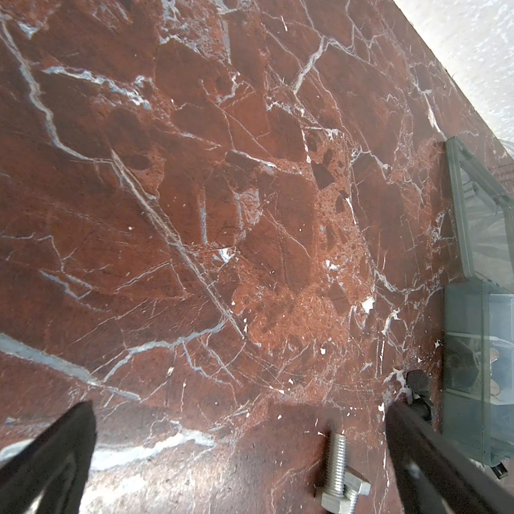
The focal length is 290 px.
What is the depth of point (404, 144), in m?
0.361
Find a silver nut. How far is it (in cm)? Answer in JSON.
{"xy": [357, 482], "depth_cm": 23.3}
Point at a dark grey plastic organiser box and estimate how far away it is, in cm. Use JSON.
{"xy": [511, 338], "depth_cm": 37.6}
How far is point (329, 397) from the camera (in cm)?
25.2
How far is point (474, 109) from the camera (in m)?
0.524
